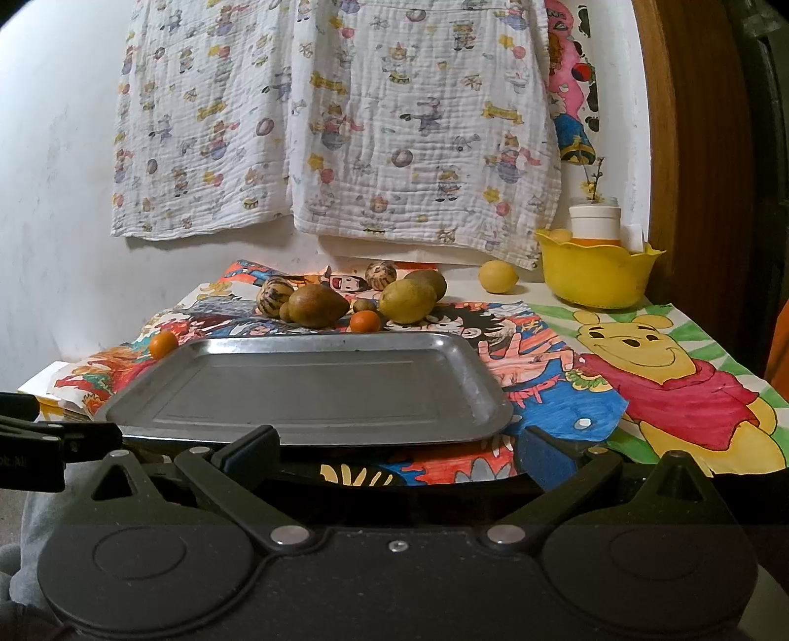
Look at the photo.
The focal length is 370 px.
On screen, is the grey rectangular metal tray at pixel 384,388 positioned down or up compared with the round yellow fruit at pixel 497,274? down
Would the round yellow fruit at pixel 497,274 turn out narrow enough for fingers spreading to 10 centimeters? yes
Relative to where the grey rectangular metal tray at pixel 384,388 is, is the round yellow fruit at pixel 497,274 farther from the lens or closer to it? farther
